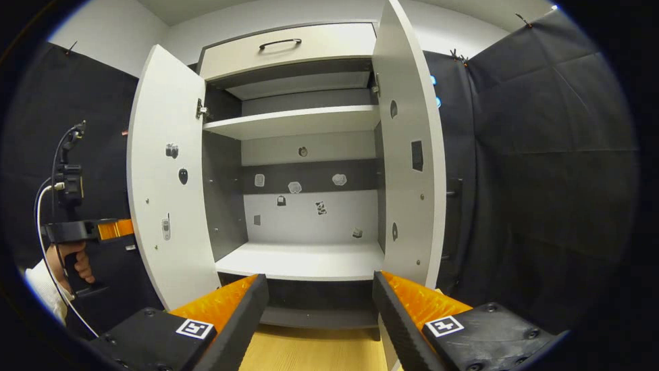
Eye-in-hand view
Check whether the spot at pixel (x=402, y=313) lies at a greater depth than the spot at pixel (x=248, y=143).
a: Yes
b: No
b
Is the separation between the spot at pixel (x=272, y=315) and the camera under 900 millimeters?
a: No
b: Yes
b
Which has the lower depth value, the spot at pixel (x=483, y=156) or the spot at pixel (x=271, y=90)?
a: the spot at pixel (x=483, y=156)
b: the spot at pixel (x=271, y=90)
b
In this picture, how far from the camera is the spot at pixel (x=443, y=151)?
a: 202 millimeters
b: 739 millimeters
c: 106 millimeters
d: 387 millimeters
a
